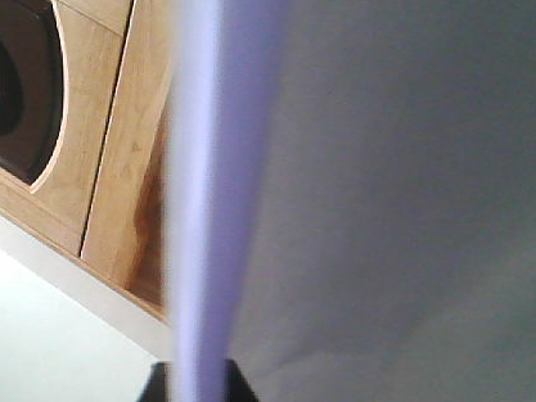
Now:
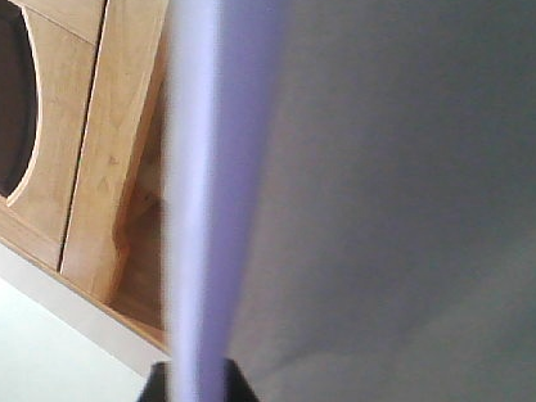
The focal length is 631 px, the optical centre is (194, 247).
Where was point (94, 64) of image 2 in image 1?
[121, 54]
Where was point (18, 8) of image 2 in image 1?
[48, 1]
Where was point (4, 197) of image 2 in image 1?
[28, 184]
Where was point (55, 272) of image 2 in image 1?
[76, 258]
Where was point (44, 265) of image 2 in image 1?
[65, 251]
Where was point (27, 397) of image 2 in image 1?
[43, 383]
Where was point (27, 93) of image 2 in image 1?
[54, 82]
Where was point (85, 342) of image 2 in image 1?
[103, 326]
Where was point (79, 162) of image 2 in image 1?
[102, 149]
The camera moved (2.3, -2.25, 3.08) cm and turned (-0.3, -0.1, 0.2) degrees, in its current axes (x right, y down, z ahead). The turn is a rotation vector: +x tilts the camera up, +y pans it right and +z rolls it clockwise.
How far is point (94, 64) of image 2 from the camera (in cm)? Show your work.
Same point in image 1: (121, 54)
Lens distortion: small
Without the rotation = (121, 54) rotated by (0.3, 0.1, -0.2) degrees = (121, 51)
Parallax in x = 121 - 94 = 27 px
Pixels from centre = 121 - 194 = -73 px
Depth = (focal length * move right - pixels from centre * move ahead) / parallax = (631 * 2.3 - (-73) * 3.08) / 27 = (1451.3 - (-224.84)) / 27 = 1676.14 / 27 = 62.1 cm
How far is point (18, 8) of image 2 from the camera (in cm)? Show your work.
Same point in image 1: (48, 1)
Lens distortion: small
Without the rotation = (48, 1) rotated by (0.3, 0.1, -0.2) degrees = (48, -2)
Parallax in x = 48 - 18 = 30 px
Pixels from centre = 48 - 194 = -146 px
Depth = (focal length * move right - pixels from centre * move ahead) / parallax = (631 * 2.3 - (-146) * 3.08) / 30 = (1451.3 - (-449.68)) / 30 = 1900.98 / 30 = 63.4 cm
